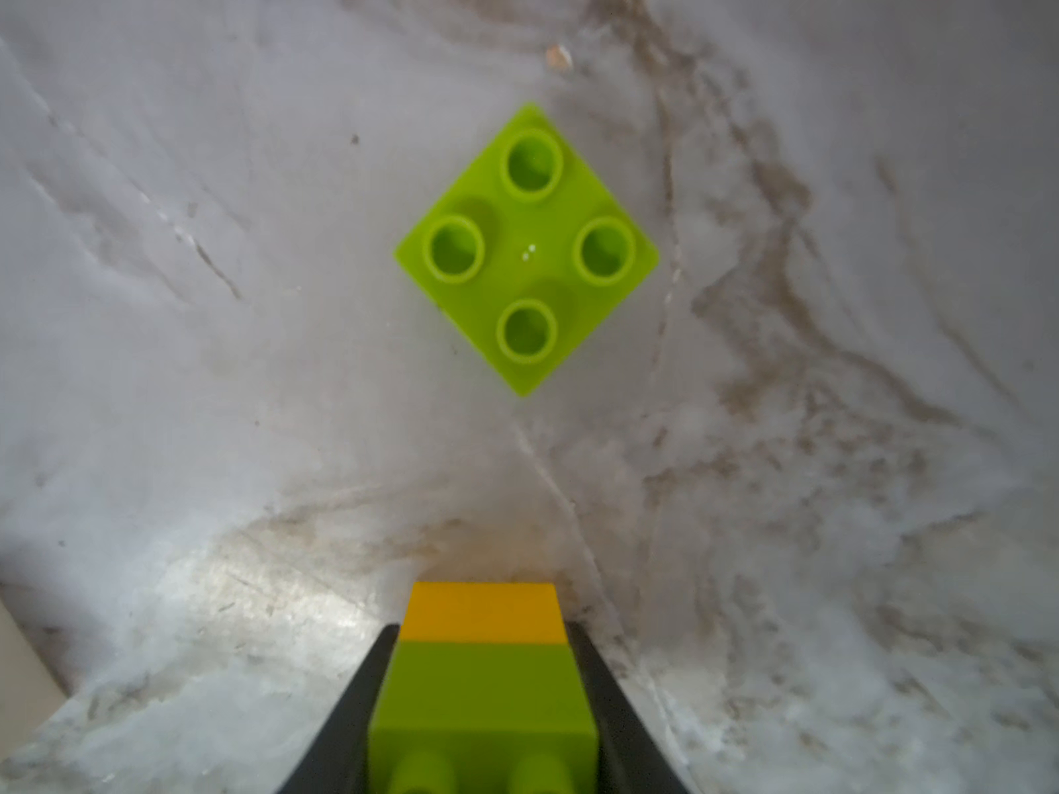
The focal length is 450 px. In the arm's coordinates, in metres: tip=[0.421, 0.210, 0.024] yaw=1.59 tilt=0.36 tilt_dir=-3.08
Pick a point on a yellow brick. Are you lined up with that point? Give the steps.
Yellow brick: pixel (455, 610)
Going straight down, the gripper lands at: (485, 648)
Gap right in the picture ≈ -0.006 m
Gap up in the picture ≈ 0.011 m
Picture right, in the arm's axes = (cos(yaw), sin(yaw)) = (cos(1.59), sin(1.59)) = (-0.019, 1.000)
Picture up, in the arm's axes = (-sin(yaw), cos(yaw)) = (-1.000, -0.019)
Move = gap right × picture right + gap up × picture up = -0.006 × (-0.019, 1.000) + 0.011 × (-1.000, -0.019) = (-0.011, -0.006) m
New position = tip + move = (0.421, 0.210) + (-0.011, -0.006) = (0.410, 0.204) m
Length of the move = √((-0.011)² + (-0.006)²) = 0.013 m
Lined up (within 0.02 m)? 0.013 < 0.02, so yes
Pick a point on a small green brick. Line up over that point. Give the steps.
Small green brick: pixel (525, 252)
Going straight down, the gripper lands at: (485, 648)
Gap right in the picture ≈ 0.006 m
Gap up in the picture ≈ 0.074 m
Picture right, in the arm's axes = (cos(yaw), sin(yaw)) = (cos(1.59), sin(1.59)) = (-0.019, 1.000)
Picture up, in the arm's axes = (-sin(yaw), cos(yaw)) = (-1.000, -0.019)
Move = gap right × picture right + gap up × picture up = 0.006 × (-0.019, 1.000) + 0.074 × (-1.000, -0.019) = (-0.074, 0.005) m
New position = tip + move = (0.421, 0.210) + (-0.074, 0.005) = (0.347, 0.215) m
Length of the move = √((-0.074)² + 0.005²) = 0.074 m
Lined up before moving (within 0.02 m)? 0.074 ≥ 0.02, so no
